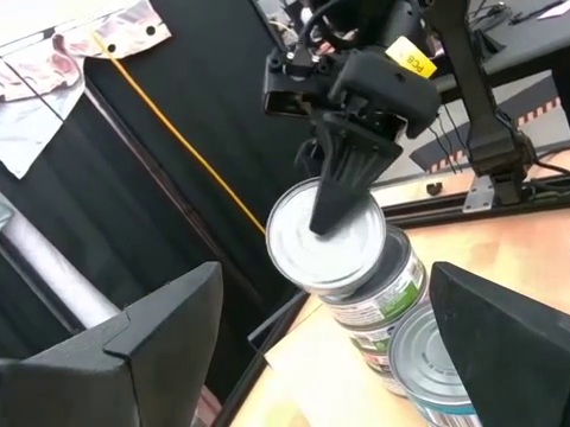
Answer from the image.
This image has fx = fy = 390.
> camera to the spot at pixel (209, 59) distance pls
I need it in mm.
1740mm
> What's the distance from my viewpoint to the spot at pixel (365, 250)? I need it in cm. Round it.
27cm
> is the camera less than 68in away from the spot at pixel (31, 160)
yes
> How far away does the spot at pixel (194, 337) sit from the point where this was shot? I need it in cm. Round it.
8cm
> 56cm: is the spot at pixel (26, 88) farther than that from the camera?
yes
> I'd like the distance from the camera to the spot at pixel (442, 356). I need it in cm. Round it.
24cm
